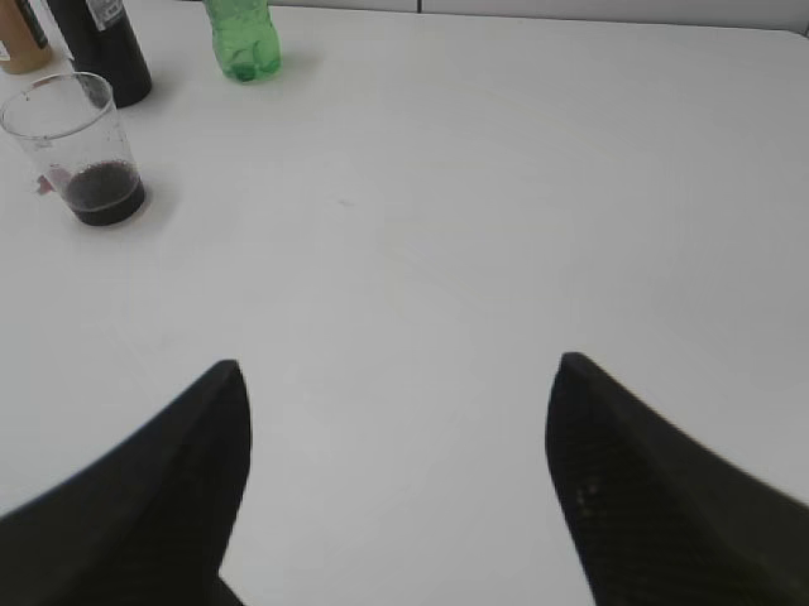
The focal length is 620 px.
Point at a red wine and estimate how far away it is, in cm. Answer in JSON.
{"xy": [105, 195], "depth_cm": 45.2}
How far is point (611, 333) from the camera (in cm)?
39.5
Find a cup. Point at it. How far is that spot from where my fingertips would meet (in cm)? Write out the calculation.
Where the fingertips would meet: pixel (401, 410), depth ≈ 12.1 cm
Cup: pixel (60, 100), depth ≈ 45.8 cm
Ahead = object depth − fingertip depth = 45.8 − 12.1 = 33.7 cm
Right of the fingertips ≈ -25.3 cm
Down from the fingertips ≈ -15.7 cm
Straight-line distance = √(ahead² + right² + down²) = √(33.7² + (-25.3)² + (-15.7)²) = 45.0 cm
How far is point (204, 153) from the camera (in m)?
0.523
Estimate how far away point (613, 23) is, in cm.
62.3
